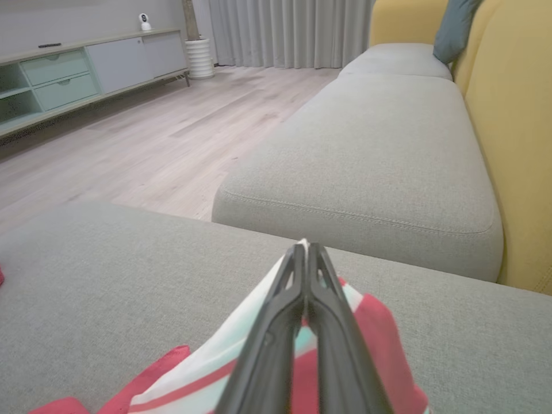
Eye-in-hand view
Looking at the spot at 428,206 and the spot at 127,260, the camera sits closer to the spot at 127,260.
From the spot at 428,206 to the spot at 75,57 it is 246.7 cm.
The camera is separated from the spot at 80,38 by 240.9 cm.
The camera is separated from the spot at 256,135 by 178.1 cm.
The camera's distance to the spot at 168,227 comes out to 44.4 cm.
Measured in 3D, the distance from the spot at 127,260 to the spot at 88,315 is 8.7 cm.
